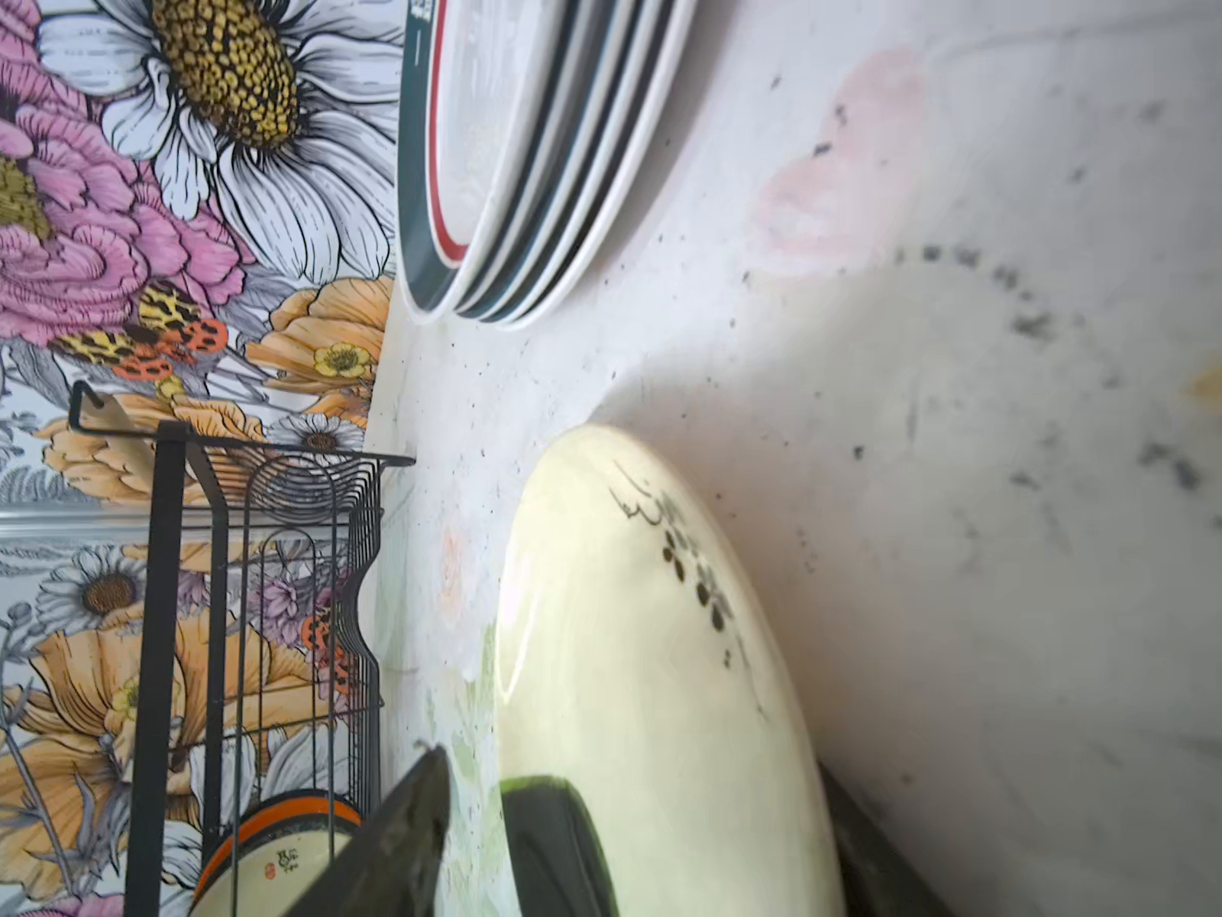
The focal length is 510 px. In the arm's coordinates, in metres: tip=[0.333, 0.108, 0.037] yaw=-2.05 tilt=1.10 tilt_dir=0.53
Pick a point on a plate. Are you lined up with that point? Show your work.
Plate: pixel (662, 791)
Going straight down, the gripper lands at: (731, 739)
Error right in the picture ≈ -0.014 m
Error up in the picture ≈ -0.014 m
Picture right, in the arm's axes = (cos(yaw), sin(yaw)) = (cos(-2.05), sin(-2.05)) = (-0.461, -0.887)
Picture up, in the arm's axes = (-sin(yaw), cos(yaw)) = (0.887, -0.461)
Move = error right × picture right + error up × picture up = -0.014 × (-0.461, -0.887) + (-0.014) × (0.887, -0.461) = (-0.006, 0.019) m
New position = tip + move = (0.333, 0.108) + (-0.006, 0.019) = (0.327, 0.127) m
Length of the move = √((-0.006)² + 0.019²) = 0.01992 m
Lined up (within 0.02 m)? 0.01992 < 0.02, so yes
